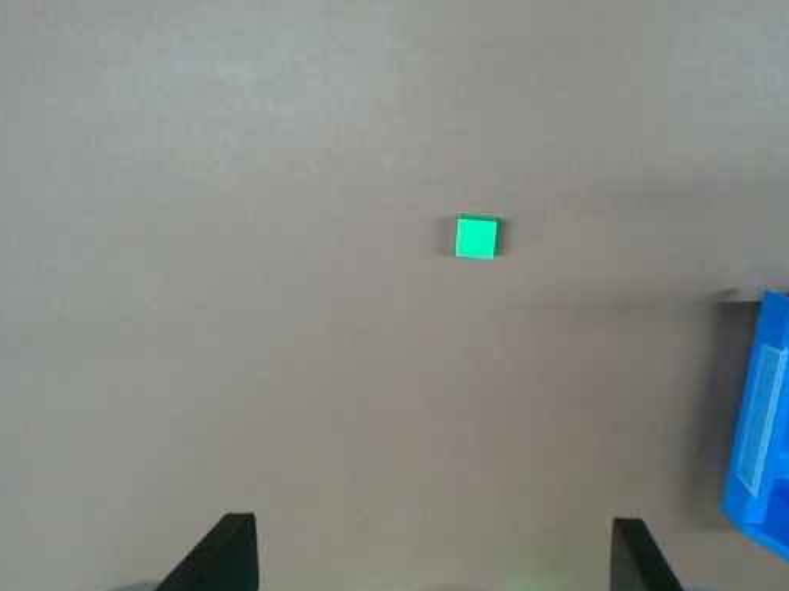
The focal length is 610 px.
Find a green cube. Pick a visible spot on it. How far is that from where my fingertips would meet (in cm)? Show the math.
Where the fingertips would meet: pixel (435, 556), depth ≈ 16.4 cm
Green cube: pixel (476, 229), depth ≈ 55.9 cm
Forward = object depth - fingertip depth = 55.9 - 16.4 = 39.5 cm
Right of the fingertips ≈ 1.4 cm
Down from the fingertips ≈ -15.4 cm
Straight-line distance = √(forward² + right² + down²) = √(39.5² + 1.4² + (-15.4)²) = 42.4 cm
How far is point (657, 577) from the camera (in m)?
0.121
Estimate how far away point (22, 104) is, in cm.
55.2
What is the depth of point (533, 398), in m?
0.630
